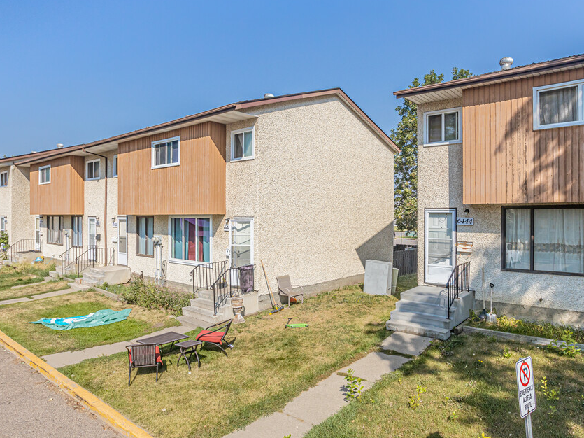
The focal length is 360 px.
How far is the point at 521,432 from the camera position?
15.6 feet

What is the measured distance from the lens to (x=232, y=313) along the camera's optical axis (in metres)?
11.1

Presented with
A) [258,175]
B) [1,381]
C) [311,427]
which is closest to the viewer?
[311,427]

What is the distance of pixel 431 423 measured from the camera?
16.9ft

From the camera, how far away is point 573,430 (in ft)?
15.5

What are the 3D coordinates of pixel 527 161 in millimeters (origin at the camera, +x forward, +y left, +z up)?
(8385, -5660, 1386)

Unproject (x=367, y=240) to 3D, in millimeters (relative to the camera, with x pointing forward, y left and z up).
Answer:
(16450, -3474, -969)

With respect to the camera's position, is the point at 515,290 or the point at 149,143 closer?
the point at 515,290

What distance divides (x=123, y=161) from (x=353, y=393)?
1450 centimetres

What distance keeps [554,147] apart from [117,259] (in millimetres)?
18211

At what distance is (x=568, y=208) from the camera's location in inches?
332

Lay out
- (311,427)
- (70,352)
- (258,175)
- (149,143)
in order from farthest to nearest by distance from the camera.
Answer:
(149,143)
(258,175)
(70,352)
(311,427)

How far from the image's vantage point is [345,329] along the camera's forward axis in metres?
9.65

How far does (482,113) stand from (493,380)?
6432 millimetres

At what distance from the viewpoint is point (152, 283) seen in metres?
15.0

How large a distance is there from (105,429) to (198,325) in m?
5.02

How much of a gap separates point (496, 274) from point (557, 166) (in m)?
3.04

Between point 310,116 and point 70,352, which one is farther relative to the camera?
point 310,116

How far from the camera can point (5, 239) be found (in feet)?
85.9

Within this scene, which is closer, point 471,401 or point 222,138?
point 471,401

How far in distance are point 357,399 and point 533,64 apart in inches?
342

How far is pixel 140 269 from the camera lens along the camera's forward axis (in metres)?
16.7

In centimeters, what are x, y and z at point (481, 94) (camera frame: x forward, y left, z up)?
(913, -493, 325)
